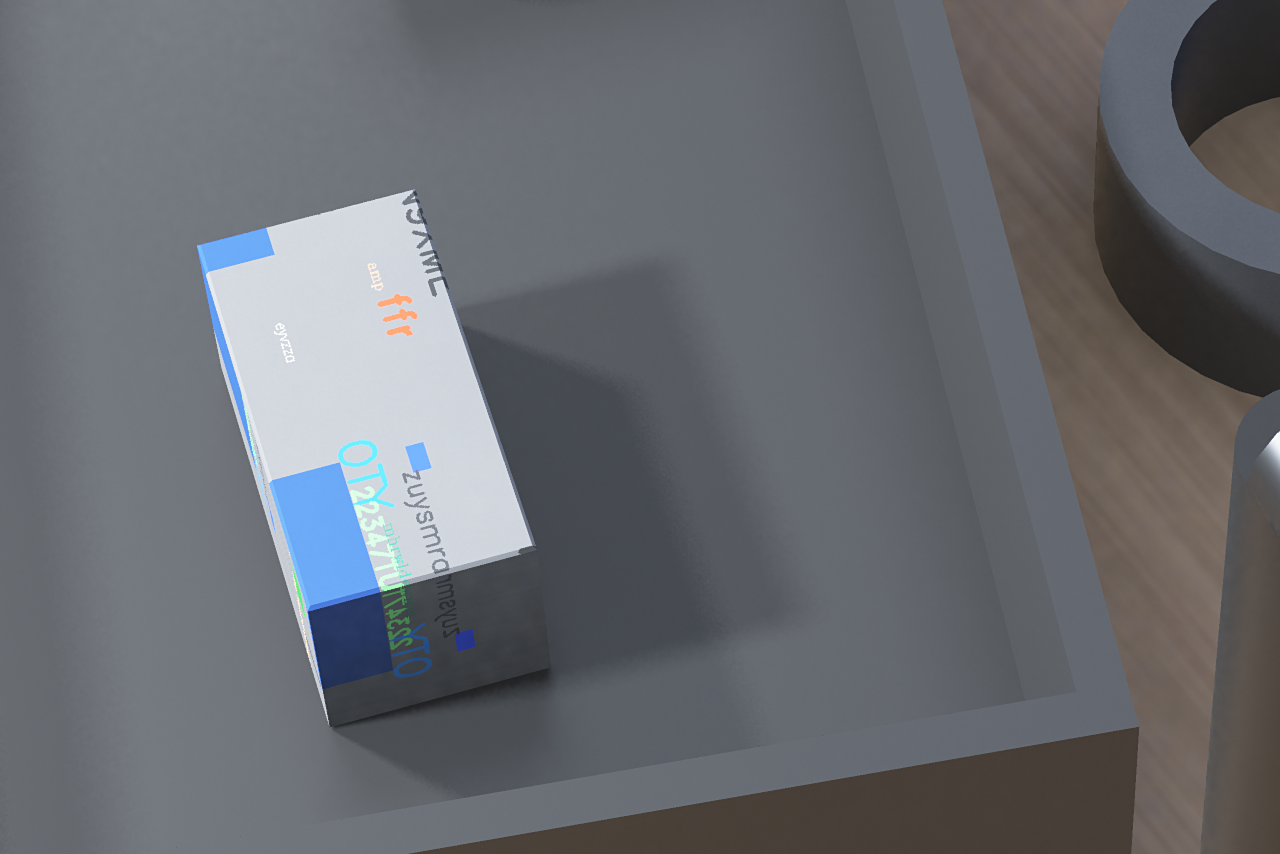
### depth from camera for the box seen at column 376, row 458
108.6 cm.

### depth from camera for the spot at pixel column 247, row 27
122.1 cm.

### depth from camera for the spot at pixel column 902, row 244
117.3 cm.

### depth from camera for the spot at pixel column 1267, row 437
78.2 cm.

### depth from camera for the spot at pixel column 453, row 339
110.3 cm.

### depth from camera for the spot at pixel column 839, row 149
119.1 cm.

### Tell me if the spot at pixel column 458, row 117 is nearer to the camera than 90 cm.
No.

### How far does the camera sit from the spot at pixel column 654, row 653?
111.1 cm.

